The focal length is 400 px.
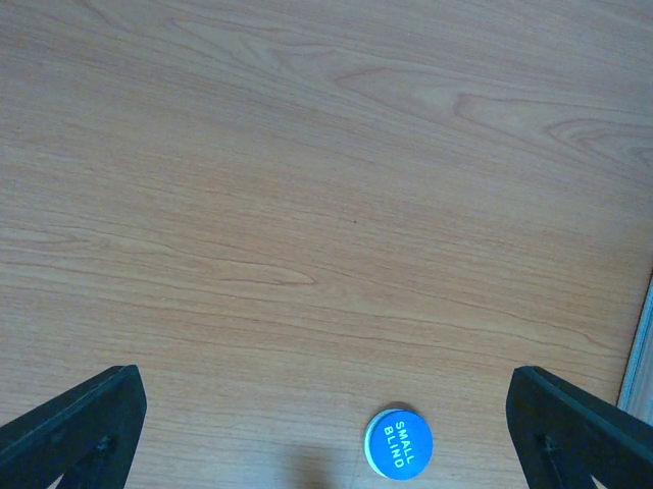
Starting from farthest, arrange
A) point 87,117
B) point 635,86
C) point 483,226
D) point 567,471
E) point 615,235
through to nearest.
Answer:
point 635,86 → point 615,235 → point 483,226 → point 87,117 → point 567,471

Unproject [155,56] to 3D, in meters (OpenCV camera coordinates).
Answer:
(-0.127, -0.145, 0.301)

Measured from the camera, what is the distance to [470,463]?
30.0 cm

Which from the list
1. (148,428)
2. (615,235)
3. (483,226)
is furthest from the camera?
(615,235)

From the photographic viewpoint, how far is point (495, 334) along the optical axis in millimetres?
320

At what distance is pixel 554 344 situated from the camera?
12.96 inches

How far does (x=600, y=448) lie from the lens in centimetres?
6.4

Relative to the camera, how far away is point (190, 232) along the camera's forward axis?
28.6cm

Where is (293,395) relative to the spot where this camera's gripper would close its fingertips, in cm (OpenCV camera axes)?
(-2.1, 7.2, 18.7)

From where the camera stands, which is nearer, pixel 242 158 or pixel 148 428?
pixel 148 428

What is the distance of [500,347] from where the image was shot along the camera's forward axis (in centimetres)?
31.9

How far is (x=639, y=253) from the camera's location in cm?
36.0

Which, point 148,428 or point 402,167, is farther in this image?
point 402,167

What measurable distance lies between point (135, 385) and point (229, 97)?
0.263m

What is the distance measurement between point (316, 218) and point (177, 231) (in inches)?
4.03

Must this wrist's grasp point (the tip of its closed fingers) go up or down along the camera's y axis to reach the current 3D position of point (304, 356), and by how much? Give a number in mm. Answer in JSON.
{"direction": "down", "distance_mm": 45}

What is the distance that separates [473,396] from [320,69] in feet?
0.947

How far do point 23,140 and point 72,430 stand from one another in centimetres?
28.2

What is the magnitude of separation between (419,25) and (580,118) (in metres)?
0.174

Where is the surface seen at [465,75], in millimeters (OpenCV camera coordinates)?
(128, -152, 353)

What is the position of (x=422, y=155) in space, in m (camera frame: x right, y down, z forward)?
(0.084, -0.076, 0.332)

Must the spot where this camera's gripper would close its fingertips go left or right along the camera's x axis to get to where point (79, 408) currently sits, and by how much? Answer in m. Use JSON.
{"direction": "left", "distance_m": 0.045}

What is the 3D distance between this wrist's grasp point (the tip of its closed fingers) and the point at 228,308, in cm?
20.0

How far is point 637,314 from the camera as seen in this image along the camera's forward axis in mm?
350

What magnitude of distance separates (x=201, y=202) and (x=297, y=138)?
89 mm

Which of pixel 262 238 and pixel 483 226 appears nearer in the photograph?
pixel 262 238

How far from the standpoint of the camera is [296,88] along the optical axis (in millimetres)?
319
